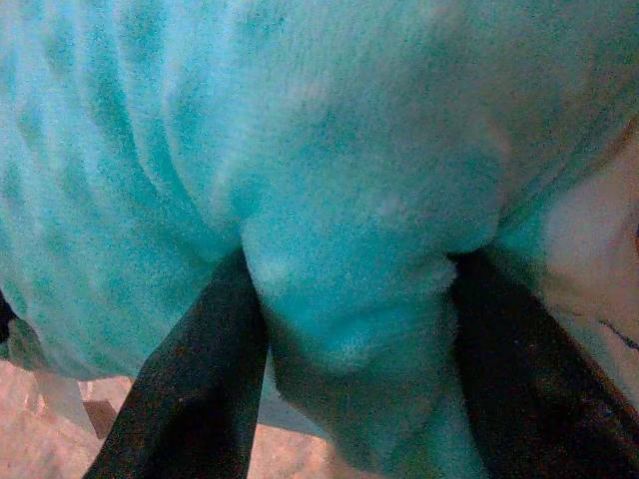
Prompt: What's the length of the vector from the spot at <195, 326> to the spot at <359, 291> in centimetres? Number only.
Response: 2.8

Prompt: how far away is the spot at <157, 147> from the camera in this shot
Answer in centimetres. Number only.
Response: 8.3

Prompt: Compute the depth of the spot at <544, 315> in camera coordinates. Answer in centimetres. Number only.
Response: 7.1

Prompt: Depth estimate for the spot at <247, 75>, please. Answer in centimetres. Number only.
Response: 6.4

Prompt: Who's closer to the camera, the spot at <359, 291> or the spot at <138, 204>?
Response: spot at <359, 291>

